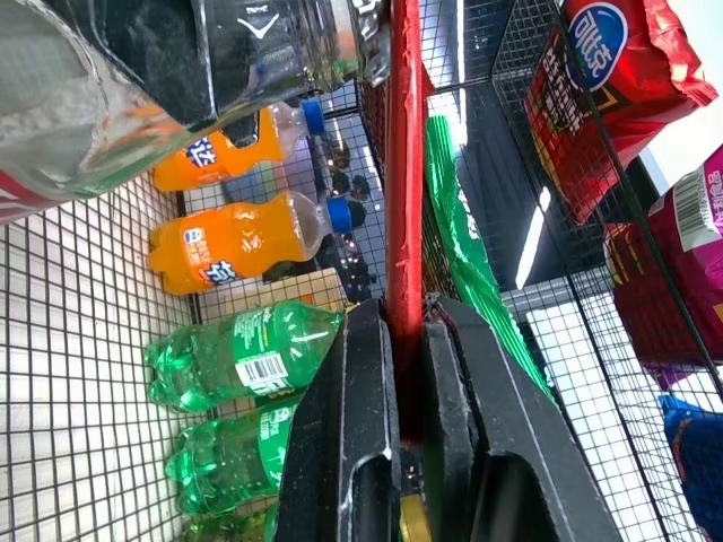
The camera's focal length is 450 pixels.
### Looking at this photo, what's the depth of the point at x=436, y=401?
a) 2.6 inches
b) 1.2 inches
a) 2.6 inches

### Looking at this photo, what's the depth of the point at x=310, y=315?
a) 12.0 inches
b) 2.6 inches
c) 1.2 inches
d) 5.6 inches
a) 12.0 inches

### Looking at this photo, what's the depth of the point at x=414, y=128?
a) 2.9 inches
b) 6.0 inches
a) 2.9 inches

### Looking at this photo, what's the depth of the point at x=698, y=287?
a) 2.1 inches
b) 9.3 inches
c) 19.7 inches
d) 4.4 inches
b) 9.3 inches

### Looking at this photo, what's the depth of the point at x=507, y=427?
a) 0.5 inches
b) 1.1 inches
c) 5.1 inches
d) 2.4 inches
d) 2.4 inches

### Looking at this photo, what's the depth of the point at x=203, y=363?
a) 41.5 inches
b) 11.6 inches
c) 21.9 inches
b) 11.6 inches

